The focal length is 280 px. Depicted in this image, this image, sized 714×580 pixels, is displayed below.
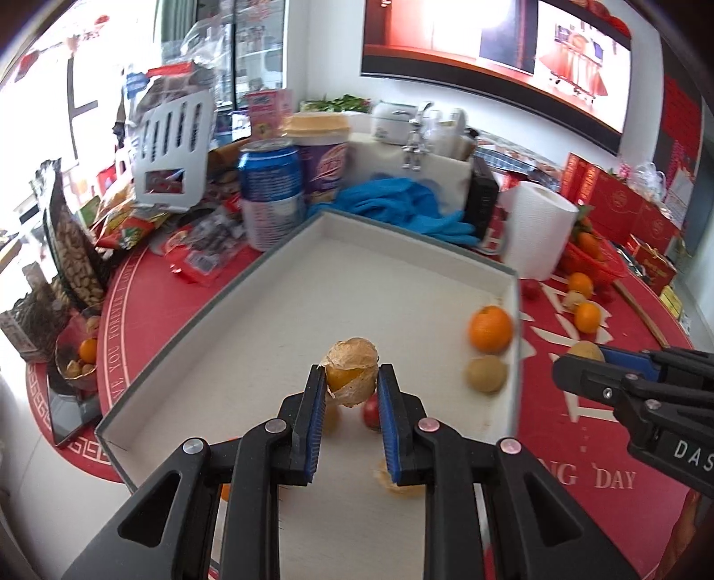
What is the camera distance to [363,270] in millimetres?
261

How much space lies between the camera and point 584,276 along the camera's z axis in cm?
24.2

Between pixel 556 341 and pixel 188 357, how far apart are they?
31.6cm

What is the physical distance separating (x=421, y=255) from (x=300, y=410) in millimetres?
212

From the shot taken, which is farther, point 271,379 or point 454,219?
point 454,219

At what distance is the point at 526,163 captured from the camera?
1.179 m

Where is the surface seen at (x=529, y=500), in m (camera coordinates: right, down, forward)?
(0.042, 0.046, 0.042)

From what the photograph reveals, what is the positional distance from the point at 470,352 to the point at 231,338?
185mm

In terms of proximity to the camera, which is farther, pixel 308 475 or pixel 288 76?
pixel 288 76

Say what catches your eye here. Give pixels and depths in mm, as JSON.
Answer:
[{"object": "husked golden berry", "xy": [349, 374], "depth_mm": 109}, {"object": "shallow grey tray", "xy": [286, 250], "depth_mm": 241}, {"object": "blue can", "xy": [269, 196], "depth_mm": 231}]

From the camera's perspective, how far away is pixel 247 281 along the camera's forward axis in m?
0.204

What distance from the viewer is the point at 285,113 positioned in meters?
0.256

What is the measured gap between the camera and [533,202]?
23.0cm

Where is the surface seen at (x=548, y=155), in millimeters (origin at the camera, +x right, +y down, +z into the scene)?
(1344, -1009, 1290)

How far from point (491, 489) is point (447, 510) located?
0.87 inches

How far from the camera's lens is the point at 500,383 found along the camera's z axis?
16.0 centimetres

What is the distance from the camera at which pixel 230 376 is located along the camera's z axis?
172 mm

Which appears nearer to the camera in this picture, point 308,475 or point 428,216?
point 308,475
